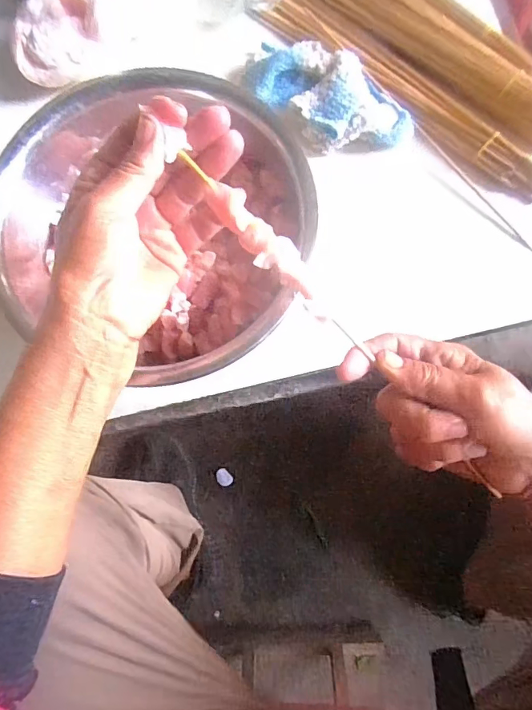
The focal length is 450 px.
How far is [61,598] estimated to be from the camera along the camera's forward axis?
0.30 metres

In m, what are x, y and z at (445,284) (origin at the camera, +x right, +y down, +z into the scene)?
(0.157, -0.062, 0.395)

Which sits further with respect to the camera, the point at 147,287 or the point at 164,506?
the point at 164,506

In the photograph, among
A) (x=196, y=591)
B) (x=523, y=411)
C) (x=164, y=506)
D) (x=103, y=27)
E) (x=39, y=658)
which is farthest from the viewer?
(x=196, y=591)

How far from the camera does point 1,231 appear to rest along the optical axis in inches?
12.10

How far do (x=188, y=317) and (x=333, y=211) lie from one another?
0.553 feet

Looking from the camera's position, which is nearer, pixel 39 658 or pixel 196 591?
pixel 39 658

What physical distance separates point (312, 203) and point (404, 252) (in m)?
0.13

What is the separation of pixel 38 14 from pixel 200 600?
0.75m

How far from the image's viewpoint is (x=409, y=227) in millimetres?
400

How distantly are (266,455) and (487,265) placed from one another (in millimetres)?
490

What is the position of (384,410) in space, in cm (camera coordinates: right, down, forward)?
(7.1, 3.3, 26.9)

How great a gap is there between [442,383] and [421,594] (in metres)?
0.60

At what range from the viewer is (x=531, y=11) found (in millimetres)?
672

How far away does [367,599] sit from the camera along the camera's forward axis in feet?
2.36

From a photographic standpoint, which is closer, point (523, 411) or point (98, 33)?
point (523, 411)

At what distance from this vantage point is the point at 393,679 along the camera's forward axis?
0.67m

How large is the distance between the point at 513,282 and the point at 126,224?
0.32 metres

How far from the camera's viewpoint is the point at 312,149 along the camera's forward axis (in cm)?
39.5

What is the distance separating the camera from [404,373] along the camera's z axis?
254 millimetres

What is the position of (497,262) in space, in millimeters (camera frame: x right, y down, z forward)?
(197, -79, 383)

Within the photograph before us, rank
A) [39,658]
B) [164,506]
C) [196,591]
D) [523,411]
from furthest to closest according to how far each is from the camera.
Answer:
[196,591] → [164,506] → [39,658] → [523,411]

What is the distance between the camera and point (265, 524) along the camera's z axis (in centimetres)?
74.5
